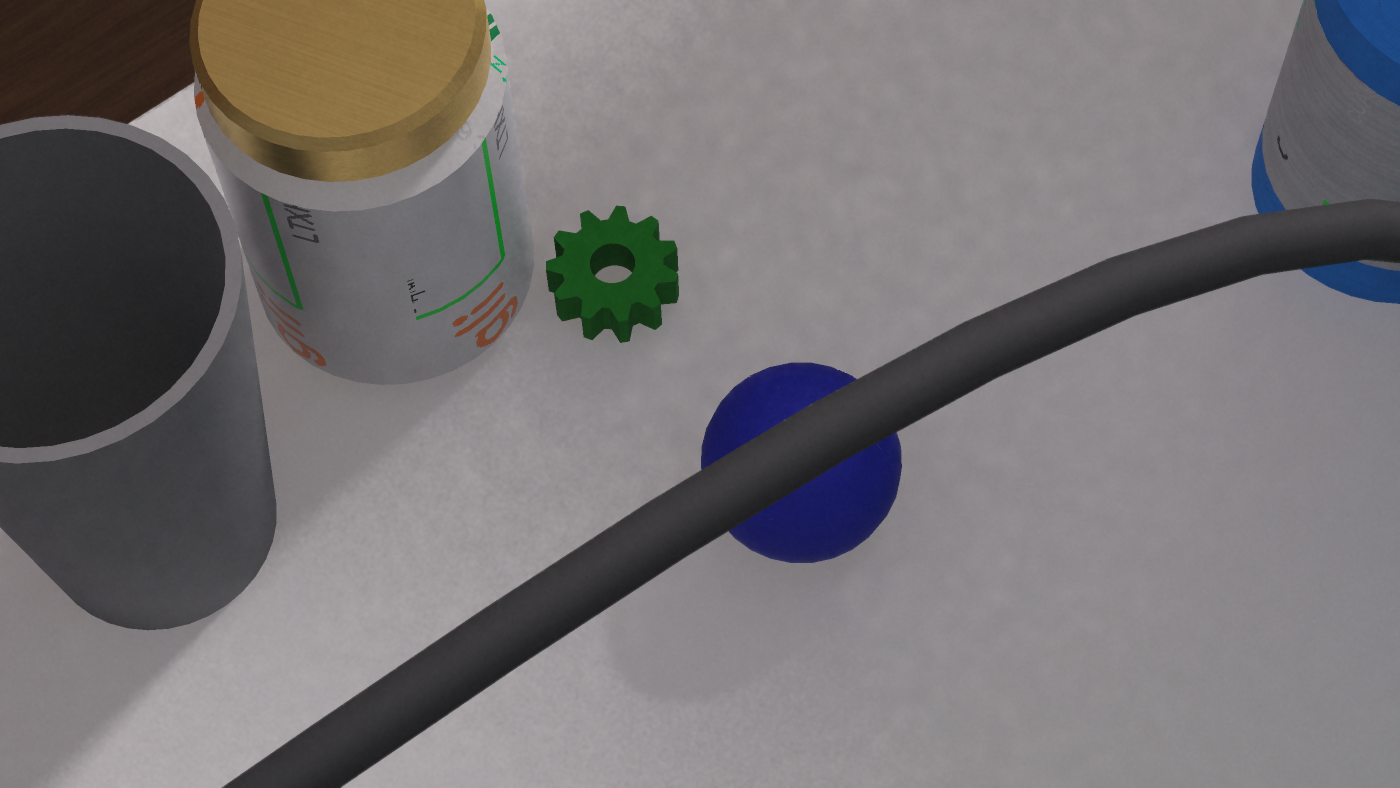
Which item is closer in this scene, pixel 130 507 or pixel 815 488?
pixel 130 507

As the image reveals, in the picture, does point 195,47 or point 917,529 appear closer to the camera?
point 195,47

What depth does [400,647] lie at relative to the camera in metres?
0.564

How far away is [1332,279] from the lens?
596 mm

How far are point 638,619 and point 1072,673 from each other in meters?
0.094

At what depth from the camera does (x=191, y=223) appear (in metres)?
0.507

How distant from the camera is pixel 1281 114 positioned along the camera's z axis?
579 mm

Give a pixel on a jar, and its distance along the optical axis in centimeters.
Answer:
[369,176], 51.3 centimeters

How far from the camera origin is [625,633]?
565 millimetres

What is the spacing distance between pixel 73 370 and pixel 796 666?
16.7 centimetres

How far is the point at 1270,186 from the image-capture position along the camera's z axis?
0.596 meters

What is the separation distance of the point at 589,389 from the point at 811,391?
0.068 metres

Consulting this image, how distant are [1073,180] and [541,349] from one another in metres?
0.131

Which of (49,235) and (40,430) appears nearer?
(49,235)

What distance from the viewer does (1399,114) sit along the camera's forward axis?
535 millimetres

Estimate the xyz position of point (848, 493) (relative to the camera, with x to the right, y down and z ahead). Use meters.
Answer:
(0.031, 0.020, 0.540)

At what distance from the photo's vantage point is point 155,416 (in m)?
0.469

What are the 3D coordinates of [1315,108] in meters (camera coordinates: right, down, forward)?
(0.131, -0.061, 0.557)
